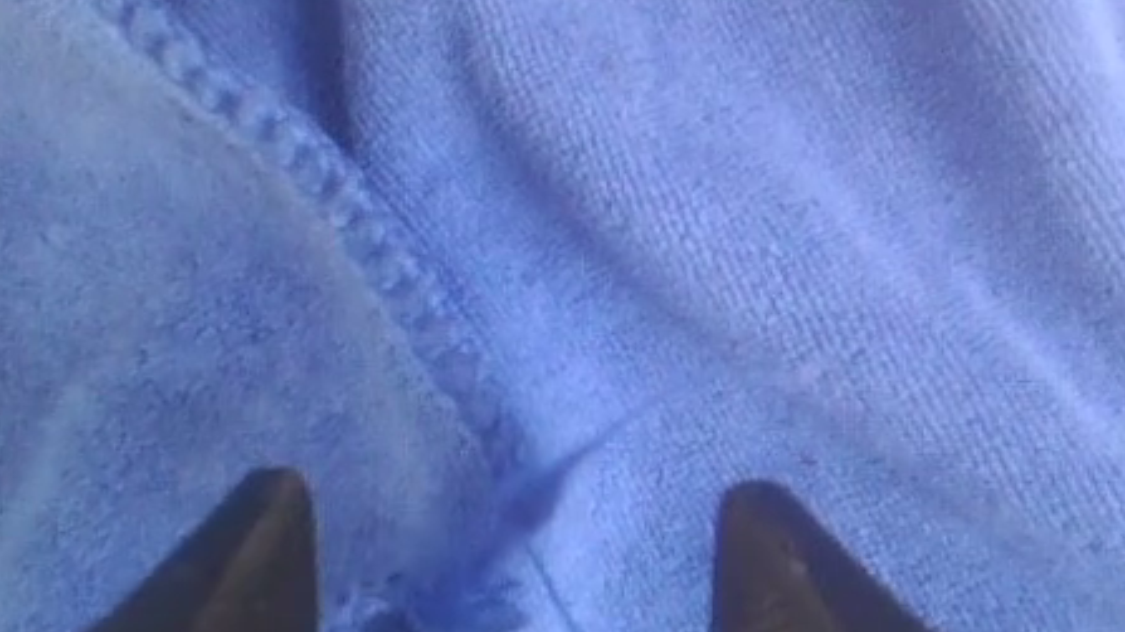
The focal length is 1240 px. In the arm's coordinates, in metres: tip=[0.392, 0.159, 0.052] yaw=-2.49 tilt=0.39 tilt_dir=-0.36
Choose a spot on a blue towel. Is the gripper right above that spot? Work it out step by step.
Blue towel: pixel (424, 99)
Spot straight below the gripper: (554, 507)
Offset right in the image ≈ -0.019 m
Offset up in the image ≈ 0.048 m
Image right, in the arm's axes = (cos(yaw), sin(yaw)) = (cos(-2.49), sin(-2.49)) = (-0.795, -0.606)
Image up, in the arm's axes = (-sin(yaw), cos(yaw)) = (0.606, -0.795)
Move = offset right × image right + offset up × image up = -0.019 × (-0.795, -0.606) + 0.048 × (0.606, -0.795) = (0.044, -0.027) m
Target = tip + move = (0.392, 0.159) + (0.044, -0.027) = (0.436, 0.132) m
Distance to move = √(0.044² + (-0.027)²) = 0.052 m
Lined up (within 0.02 m)? 0.052 ≥ 0.02, so no
